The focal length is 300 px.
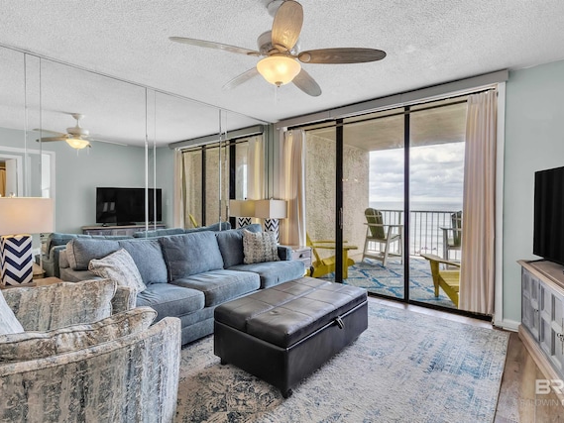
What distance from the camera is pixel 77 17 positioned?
2.03 m

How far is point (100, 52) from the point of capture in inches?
99.2

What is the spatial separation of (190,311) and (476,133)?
3.20 metres

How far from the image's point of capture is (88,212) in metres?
3.10

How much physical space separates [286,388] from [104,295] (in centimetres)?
118

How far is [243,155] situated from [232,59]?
2119mm

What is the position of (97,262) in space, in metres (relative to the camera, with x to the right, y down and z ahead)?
(-1.42, 0.39, 2.33)

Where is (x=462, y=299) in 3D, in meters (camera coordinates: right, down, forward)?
(1.86, 0.91, 3.10)

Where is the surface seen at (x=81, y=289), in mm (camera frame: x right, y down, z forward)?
(-1093, 428, 1660)

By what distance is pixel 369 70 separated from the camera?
112 inches

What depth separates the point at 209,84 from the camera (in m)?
3.24

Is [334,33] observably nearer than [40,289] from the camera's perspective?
No

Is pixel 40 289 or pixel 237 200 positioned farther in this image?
pixel 237 200

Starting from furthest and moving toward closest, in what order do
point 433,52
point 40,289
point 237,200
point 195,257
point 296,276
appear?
point 237,200
point 296,276
point 195,257
point 433,52
point 40,289

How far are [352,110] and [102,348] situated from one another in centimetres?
368

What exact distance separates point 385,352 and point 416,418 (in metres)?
0.73

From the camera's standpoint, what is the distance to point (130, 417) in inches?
40.7

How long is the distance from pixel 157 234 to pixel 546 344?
3660 mm

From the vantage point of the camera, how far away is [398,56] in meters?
2.57

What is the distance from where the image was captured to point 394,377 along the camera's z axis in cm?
206

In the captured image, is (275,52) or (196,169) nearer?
(275,52)

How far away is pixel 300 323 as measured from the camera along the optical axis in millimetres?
1924

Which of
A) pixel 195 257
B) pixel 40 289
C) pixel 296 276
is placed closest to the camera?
pixel 40 289
